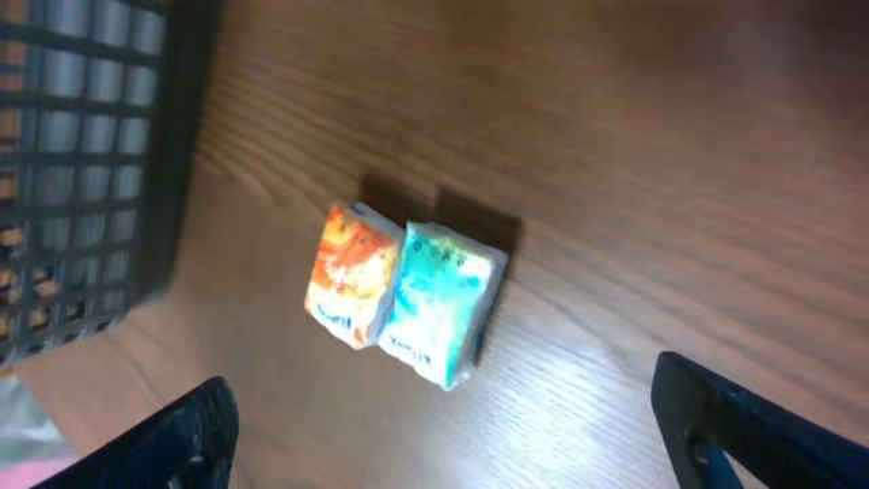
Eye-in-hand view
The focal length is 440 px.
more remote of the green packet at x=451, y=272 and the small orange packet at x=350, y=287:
The small orange packet
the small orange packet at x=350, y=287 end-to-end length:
7.8cm
